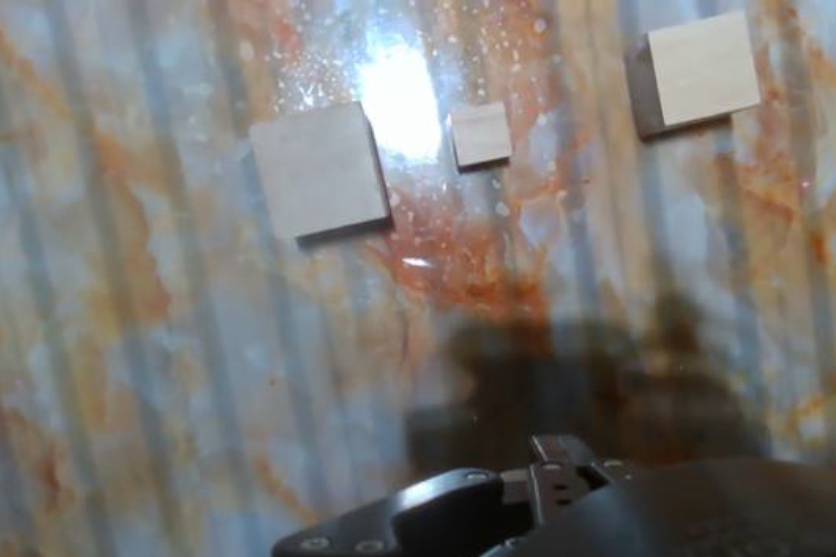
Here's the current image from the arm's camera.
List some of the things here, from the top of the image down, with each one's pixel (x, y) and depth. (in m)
white square block: [680, 76], 0.365 m
white square block: [481, 134], 0.385 m
white square block: [319, 169], 0.354 m

